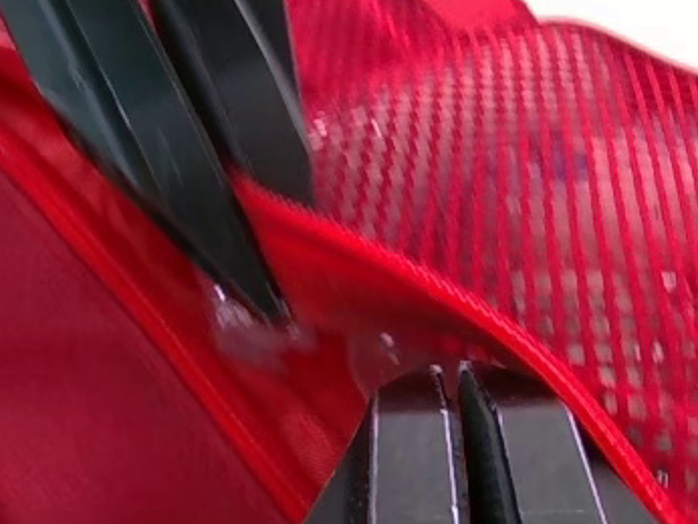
Q: So how far away from us is pixel (678, 109) in this picture?
A: 15.5 centimeters
Q: So how far away from us is pixel (408, 1) in this picture?
A: 18.7 centimeters
Q: So how far away from us is pixel (164, 448) in this picture?
A: 11.1 centimeters
Q: So how far away from us is pixel (658, 512) in this picture?
A: 6.8 centimeters
